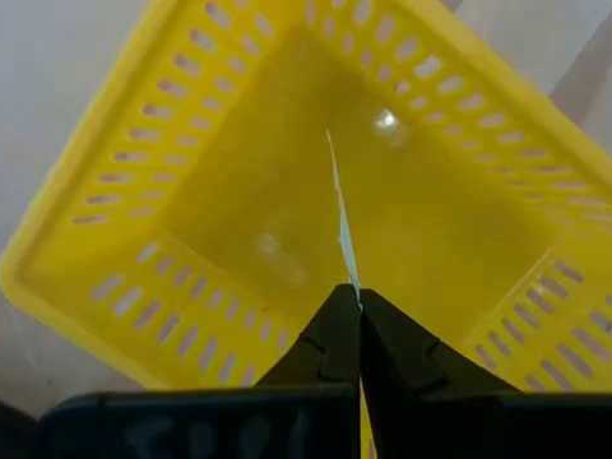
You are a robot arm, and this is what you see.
Which is nearest the camera out of the spot at (361, 207) and the yellow tray seen at (103, 166)? Reply in plain English.
Answer: The yellow tray seen at (103, 166) is closer.
How far off is the yellow tray seen at (103, 166) from the spot at (338, 38)? A rough figure will do. Reply in plain English.
Answer: Best guess: 8 cm.
Report the depth value at the spot at (466, 55). A rough figure will do. Reply in plain English.
Answer: The depth is 8 cm.
Where along the depth axis is the spot at (560, 281), counting from the camera? A rough figure will do. Reply in plain English.
Answer: Around 14 cm.
Which is the more distant of the spot at (198, 290) and the spot at (515, 115)? Reply in plain English.
Answer: The spot at (198, 290), by depth.
Given 30 cm, is the spot at (338, 38) nearer the camera than that? (yes/no)
Answer: Yes.
Could you estimate how far the spot at (180, 189) is from the camera? A rough figure will do. Reply in plain English.
Answer: That's 15 cm.
